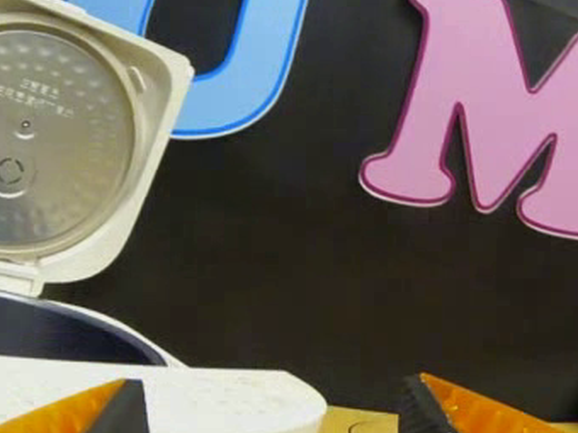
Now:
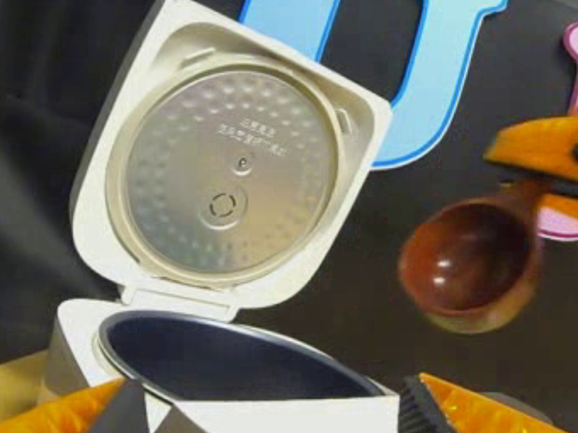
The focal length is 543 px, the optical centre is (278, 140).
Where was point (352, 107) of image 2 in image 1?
[145, 65]
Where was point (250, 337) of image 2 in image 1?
[40, 308]
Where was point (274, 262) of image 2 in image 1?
[78, 232]
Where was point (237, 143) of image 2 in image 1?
[17, 105]
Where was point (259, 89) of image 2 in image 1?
[36, 48]
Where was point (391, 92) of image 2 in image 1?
[216, 53]
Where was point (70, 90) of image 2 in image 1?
out of view
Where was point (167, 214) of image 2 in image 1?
out of view
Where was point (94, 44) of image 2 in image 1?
out of view
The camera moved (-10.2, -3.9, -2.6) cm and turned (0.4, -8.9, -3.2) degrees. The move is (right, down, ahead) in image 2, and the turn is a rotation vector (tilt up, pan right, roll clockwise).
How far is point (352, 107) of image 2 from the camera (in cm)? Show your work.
Match in image 1: (145, 65)
Lens distortion: too large to triangulate
Depth ≈ 47.6 cm
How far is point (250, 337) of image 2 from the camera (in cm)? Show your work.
Match in image 1: (40, 308)
Lens distortion: too large to triangulate
Depth ≈ 41.7 cm
